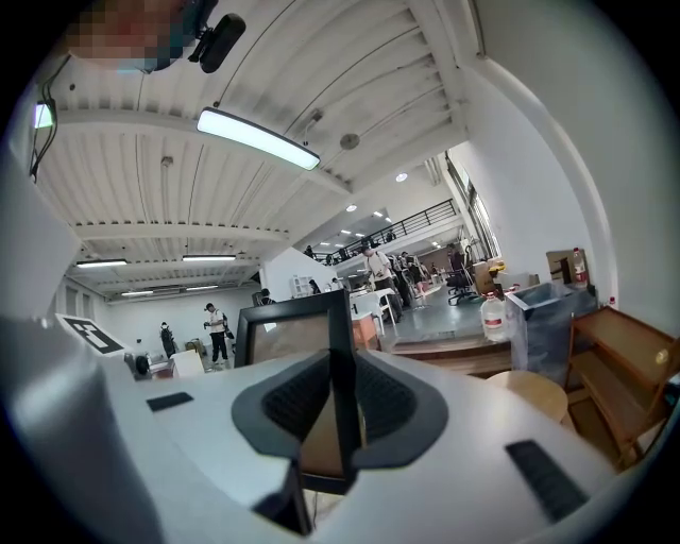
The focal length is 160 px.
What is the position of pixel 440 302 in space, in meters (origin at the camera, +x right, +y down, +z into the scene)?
(2.421, 0.756, 3.644)

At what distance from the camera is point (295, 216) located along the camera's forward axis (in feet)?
10.365

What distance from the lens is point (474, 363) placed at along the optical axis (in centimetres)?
125.4

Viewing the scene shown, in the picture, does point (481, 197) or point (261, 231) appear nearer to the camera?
point (481, 197)

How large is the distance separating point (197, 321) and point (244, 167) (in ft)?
18.782

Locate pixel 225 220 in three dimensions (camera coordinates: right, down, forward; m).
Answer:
(-2.166, -0.951, 2.487)

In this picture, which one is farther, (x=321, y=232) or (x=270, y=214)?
(x=321, y=232)

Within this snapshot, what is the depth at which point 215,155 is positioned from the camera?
4.084 feet

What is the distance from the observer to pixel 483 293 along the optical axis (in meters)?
2.667

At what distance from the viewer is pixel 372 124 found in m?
1.468

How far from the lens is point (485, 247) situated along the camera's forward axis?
13.996ft

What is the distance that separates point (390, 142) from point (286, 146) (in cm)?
143.0

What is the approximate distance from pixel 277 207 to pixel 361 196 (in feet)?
4.941

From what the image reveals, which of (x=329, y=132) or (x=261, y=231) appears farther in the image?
(x=261, y=231)

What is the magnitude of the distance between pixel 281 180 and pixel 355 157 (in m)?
1.108

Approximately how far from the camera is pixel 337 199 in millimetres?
2713

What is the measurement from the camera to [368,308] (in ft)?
8.740

